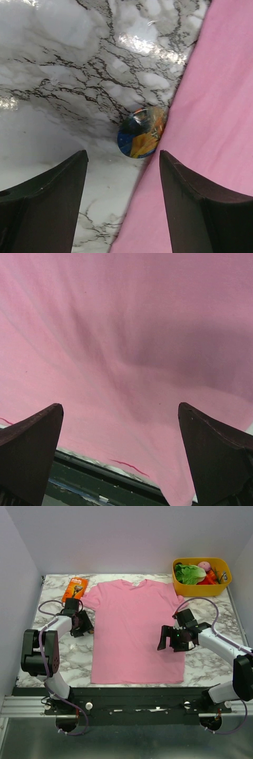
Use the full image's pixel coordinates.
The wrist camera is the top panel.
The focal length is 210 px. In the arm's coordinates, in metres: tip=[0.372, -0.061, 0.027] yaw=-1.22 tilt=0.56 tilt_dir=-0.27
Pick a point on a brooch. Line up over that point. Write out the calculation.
Brooch: pixel (142, 133)
Going straight down, the gripper lands at: (119, 151)
Error right in the picture ≈ 0.018 m
Error up in the picture ≈ 0.014 m
Picture right, in the arm's axes = (cos(yaw), sin(yaw)) = (cos(-1.22), sin(-1.22)) = (0.344, -0.939)
Picture up, in the arm's axes = (-sin(yaw), cos(yaw)) = (0.939, 0.344)
Move = error right × picture right + error up × picture up = 0.018 × (0.344, -0.939) + 0.014 × (0.939, 0.344) = (0.019, -0.012) m
Goal = tip + move = (0.372, -0.061) + (0.019, -0.012) = (0.391, -0.073) m
Length of the move = √(0.019² + (-0.012)²) = 0.022 m
Lined up already (within 0.02 m)? 0.022 ≥ 0.02, so no
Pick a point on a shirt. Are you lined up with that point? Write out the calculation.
Shirt: pixel (235, 105)
Going straight down, the gripper lands at: (119, 151)
Error right in the picture ≈ 0.104 m
Error up in the picture ≈ 0.024 m
Picture right, in the arm's axes = (cos(yaw), sin(yaw)) = (cos(-1.22), sin(-1.22)) = (0.344, -0.939)
Picture up, in the arm's axes = (-sin(yaw), cos(yaw)) = (0.939, 0.344)
Move = error right × picture right + error up × picture up = 0.104 × (0.344, -0.939) + 0.024 × (0.939, 0.344) = (0.058, -0.089) m
Goal = tip + move = (0.372, -0.061) + (0.058, -0.089) = (0.430, -0.150) m
Length of the move = √(0.058² + (-0.089)²) = 0.106 m
Lined up (within 0.02 m)? 0.106 ≥ 0.02, so no
